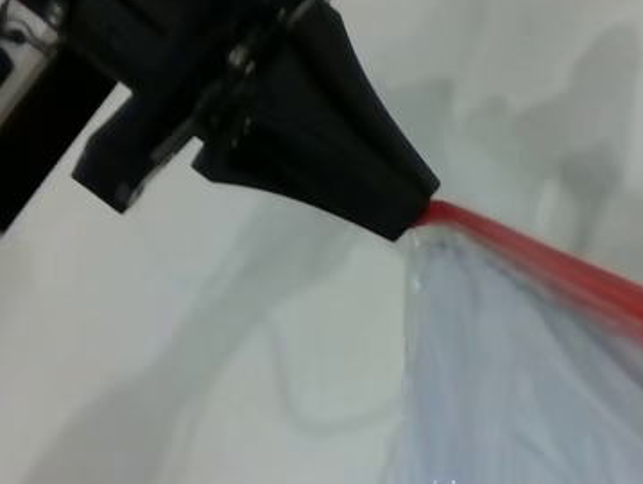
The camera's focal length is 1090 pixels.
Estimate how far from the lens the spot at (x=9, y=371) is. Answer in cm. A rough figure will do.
The depth at the spot at (x=9, y=371) is 67cm.
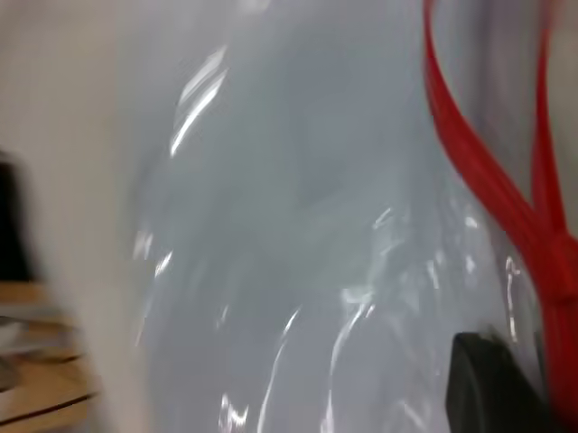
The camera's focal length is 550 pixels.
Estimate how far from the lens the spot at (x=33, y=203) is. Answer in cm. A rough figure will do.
The depth at the spot at (x=33, y=203) is 37cm.
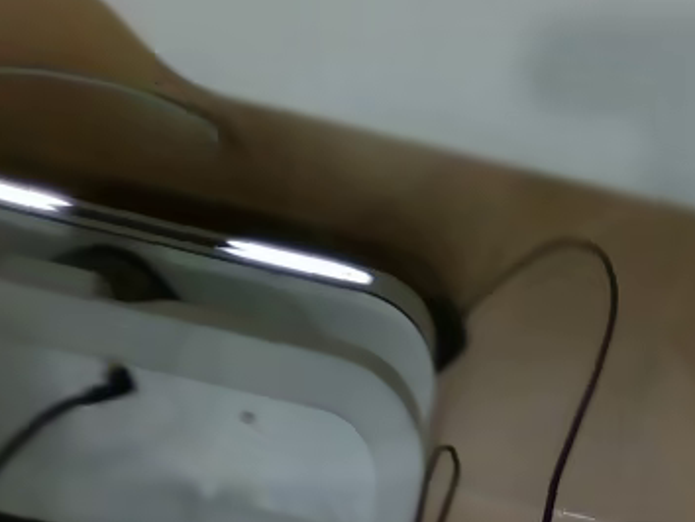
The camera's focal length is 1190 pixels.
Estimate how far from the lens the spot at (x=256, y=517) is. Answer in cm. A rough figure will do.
The depth at the spot at (x=256, y=517) is 51cm.
